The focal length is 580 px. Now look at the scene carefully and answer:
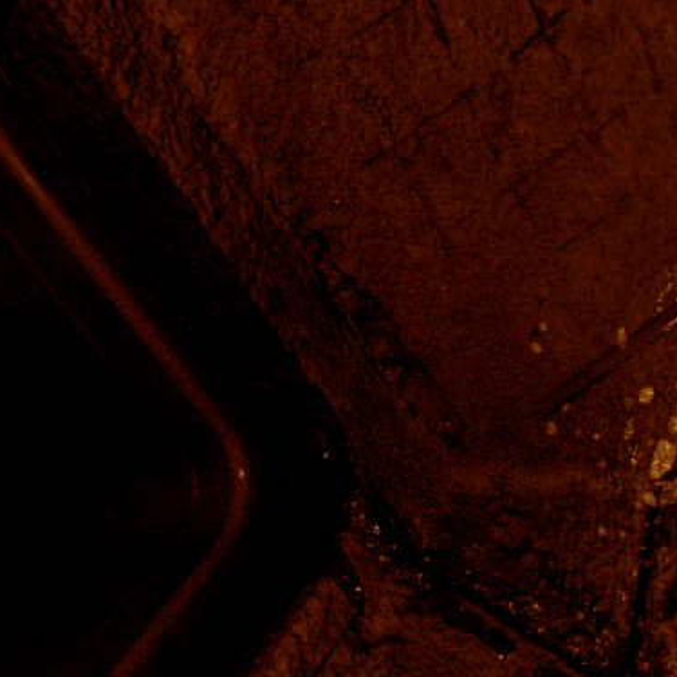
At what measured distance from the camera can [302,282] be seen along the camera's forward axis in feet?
2.05

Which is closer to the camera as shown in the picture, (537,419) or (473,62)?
(473,62)

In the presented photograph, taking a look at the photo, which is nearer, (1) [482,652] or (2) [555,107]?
(1) [482,652]

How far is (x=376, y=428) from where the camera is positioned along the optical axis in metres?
0.65

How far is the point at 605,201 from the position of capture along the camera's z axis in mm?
706

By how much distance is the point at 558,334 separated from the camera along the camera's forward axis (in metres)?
0.72

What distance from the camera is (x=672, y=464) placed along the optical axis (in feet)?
2.59

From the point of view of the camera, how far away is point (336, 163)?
25.0 inches

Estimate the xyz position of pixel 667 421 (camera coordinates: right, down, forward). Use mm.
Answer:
(459, 118, 776)

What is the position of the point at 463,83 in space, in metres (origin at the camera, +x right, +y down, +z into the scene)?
(0.14, -0.28, 0.65)

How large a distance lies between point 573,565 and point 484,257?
0.38 m

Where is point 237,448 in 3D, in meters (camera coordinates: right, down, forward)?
(-0.11, 0.12, 0.64)

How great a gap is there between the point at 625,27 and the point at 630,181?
0.56 feet

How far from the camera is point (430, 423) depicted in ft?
2.31

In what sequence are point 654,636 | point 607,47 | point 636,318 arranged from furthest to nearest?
1. point 636,318
2. point 607,47
3. point 654,636

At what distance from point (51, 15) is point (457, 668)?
0.69m

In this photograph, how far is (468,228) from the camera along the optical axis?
26.6 inches

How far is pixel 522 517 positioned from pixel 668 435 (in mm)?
263

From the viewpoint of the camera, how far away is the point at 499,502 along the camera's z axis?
0.70m

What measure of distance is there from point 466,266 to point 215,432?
0.35m

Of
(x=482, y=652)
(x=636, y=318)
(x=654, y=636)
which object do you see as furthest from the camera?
(x=636, y=318)

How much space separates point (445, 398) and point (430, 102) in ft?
1.11

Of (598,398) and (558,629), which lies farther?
(598,398)
